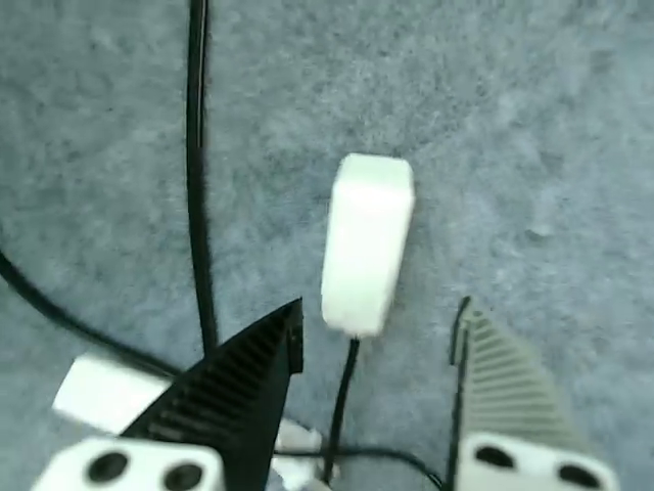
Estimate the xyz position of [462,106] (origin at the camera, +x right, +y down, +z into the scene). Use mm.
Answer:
(41, -38, 133)

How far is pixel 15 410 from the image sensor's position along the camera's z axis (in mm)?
199

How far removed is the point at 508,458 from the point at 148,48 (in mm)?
135

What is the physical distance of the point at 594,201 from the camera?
0.139 metres

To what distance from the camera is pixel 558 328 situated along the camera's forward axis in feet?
0.512

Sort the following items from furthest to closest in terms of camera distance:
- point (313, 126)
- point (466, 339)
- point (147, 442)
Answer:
point (313, 126), point (466, 339), point (147, 442)

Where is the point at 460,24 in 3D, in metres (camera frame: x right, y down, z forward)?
(0.038, -0.058, 0.125)

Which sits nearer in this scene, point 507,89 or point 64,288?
point 507,89

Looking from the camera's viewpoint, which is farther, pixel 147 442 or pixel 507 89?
pixel 507 89

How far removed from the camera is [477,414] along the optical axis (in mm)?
86

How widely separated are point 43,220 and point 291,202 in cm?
8.7

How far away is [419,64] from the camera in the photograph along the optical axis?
130 mm

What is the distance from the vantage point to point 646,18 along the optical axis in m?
0.120

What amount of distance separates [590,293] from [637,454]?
75mm

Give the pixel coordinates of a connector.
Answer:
(366, 247)

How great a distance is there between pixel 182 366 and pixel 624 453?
171 mm

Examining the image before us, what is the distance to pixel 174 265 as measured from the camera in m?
0.163

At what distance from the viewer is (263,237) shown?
15.5 cm
